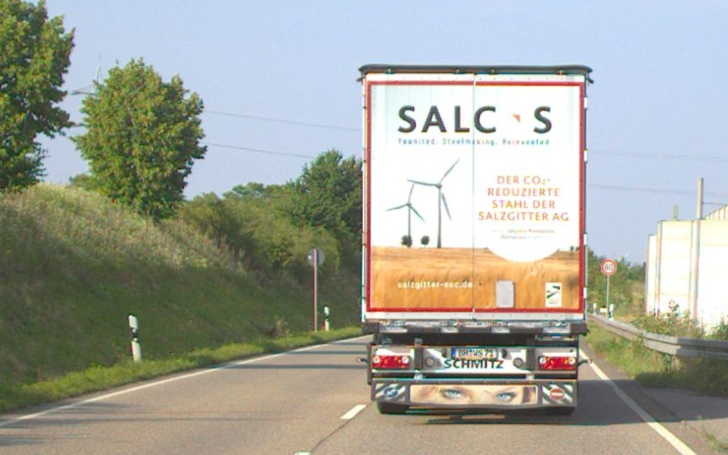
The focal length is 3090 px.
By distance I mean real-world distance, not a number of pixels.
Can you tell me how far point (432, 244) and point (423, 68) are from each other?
1924mm

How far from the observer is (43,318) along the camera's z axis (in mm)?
61911

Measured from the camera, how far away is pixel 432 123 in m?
34.1

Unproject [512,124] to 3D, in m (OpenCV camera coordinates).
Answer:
(1.63, -1.13, 33.94)

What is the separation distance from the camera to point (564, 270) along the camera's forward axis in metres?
34.2

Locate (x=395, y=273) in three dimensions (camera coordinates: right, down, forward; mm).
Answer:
(341, 503, 33777)

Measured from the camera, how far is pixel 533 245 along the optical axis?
3400cm

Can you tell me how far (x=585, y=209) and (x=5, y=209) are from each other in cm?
3921

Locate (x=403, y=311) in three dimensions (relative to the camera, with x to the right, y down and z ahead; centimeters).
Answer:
(44, 92, 3419)

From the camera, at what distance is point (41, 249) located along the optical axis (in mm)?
70294

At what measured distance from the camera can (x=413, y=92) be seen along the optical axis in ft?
112

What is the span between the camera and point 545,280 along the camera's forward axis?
112 feet

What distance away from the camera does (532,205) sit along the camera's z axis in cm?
3403

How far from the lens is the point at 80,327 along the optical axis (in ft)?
210
